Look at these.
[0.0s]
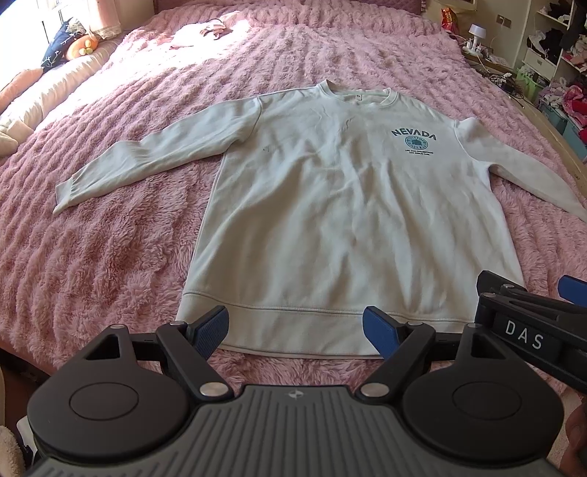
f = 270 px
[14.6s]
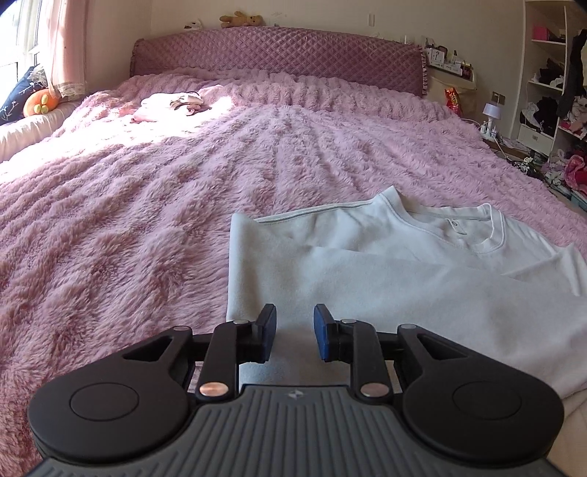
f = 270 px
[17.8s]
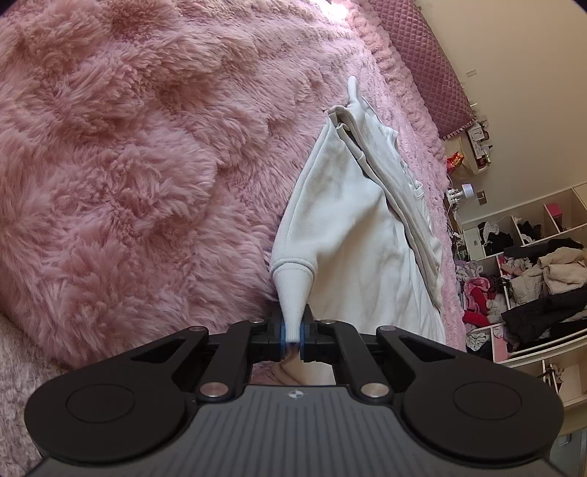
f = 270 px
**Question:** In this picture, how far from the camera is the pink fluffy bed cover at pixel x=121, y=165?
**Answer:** 4.0 inches.

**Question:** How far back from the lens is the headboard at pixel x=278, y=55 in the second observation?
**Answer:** 56.5 inches.

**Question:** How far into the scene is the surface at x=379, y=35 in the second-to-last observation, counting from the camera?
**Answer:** 59.9 inches.

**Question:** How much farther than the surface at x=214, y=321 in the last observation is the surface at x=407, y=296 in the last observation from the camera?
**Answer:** 8.8 inches.

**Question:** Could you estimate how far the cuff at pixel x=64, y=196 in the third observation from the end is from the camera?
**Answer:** 15.8 inches.

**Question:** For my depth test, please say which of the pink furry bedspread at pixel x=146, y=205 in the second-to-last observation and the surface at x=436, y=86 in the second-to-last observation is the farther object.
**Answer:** The surface at x=436, y=86 in the second-to-last observation.

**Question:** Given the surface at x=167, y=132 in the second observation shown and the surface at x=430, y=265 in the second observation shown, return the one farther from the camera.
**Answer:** The surface at x=167, y=132 in the second observation shown.

